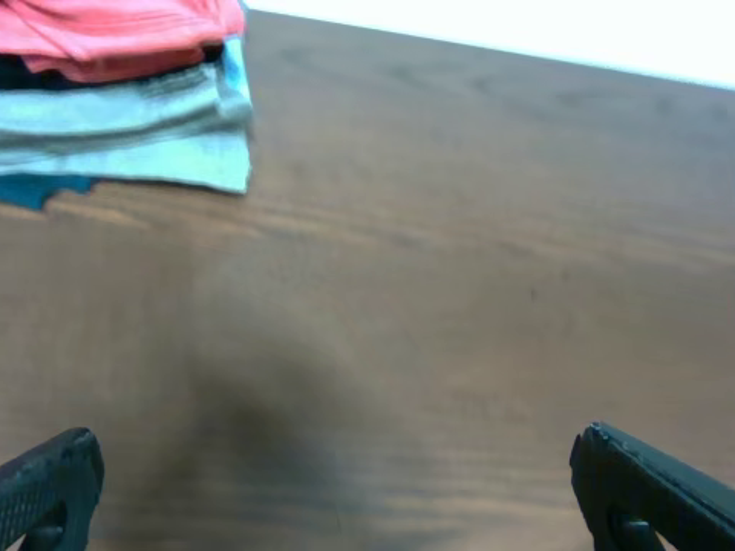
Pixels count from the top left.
From the camera's viewpoint, the closer of the surface at (651, 198) and the surface at (352, 355) is the surface at (352, 355).
From the camera's viewpoint, the closer of the surface at (302, 504) and the surface at (296, 181) is the surface at (302, 504).
From the camera's viewpoint, the closer of the surface at (460, 466) and the surface at (584, 117) is the surface at (460, 466).
